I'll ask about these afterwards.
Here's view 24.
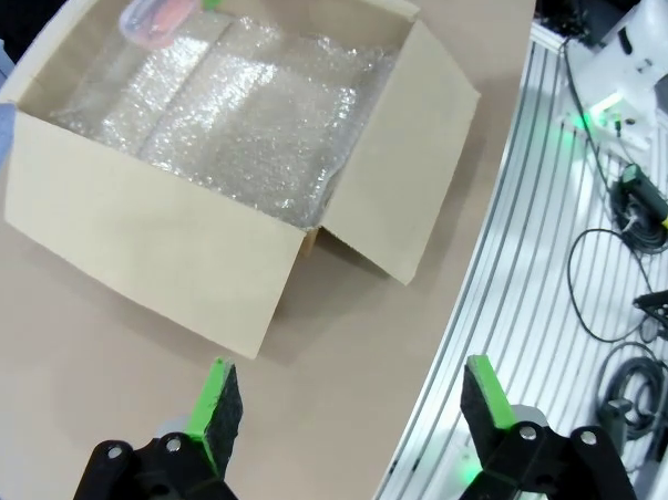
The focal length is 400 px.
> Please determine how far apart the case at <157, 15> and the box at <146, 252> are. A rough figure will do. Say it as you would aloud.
Twenty-two centimetres
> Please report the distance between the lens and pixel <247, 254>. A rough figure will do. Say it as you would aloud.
Thirty-two centimetres
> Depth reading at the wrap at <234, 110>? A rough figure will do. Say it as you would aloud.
Forty-two centimetres
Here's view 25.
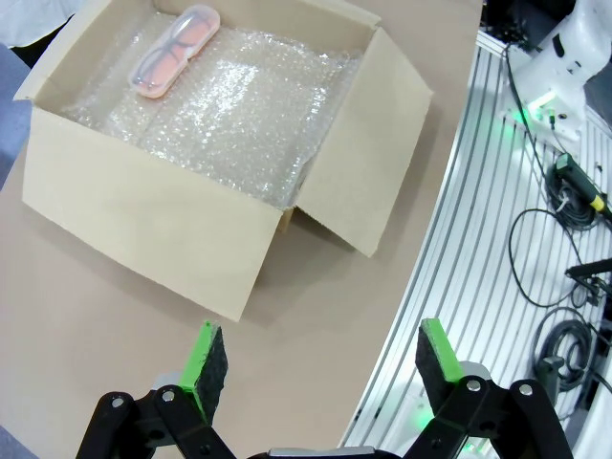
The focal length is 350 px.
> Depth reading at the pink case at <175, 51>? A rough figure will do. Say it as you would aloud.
Forty centimetres
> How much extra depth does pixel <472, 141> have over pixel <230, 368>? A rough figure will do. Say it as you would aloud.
Twenty-four centimetres
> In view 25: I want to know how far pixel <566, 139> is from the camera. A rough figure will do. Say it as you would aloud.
Sixty-two centimetres
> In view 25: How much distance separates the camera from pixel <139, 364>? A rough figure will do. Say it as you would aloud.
Thirty-six centimetres
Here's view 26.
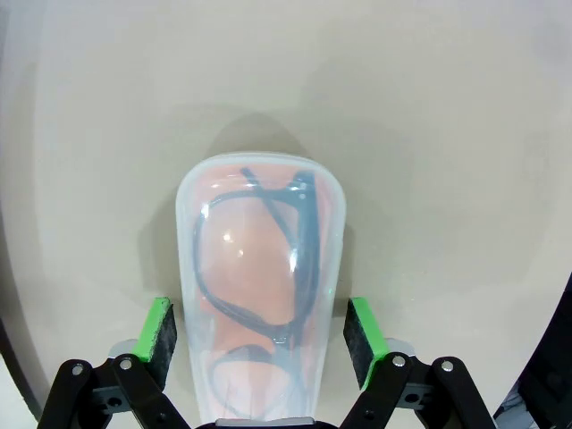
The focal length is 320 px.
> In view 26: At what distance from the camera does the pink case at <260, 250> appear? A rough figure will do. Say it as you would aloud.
Thirteen centimetres
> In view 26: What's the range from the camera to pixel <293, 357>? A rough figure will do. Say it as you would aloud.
Fourteen centimetres
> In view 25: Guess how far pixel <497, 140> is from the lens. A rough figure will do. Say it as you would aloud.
Sixty-two centimetres
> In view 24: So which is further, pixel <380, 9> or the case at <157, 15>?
Pixel <380, 9>
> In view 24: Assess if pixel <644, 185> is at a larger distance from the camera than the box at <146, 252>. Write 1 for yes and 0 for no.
1
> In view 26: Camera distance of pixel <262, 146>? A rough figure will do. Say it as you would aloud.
Thirteen centimetres
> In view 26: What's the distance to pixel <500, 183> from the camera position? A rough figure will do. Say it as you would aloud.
Fourteen centimetres
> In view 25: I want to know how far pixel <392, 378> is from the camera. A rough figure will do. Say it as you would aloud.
Fifty-three centimetres
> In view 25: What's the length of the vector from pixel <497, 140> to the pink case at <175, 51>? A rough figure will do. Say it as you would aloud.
Sixty-two centimetres
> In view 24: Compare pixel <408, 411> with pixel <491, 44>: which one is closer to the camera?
Pixel <408, 411>
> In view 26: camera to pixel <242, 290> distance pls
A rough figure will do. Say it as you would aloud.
Thirteen centimetres
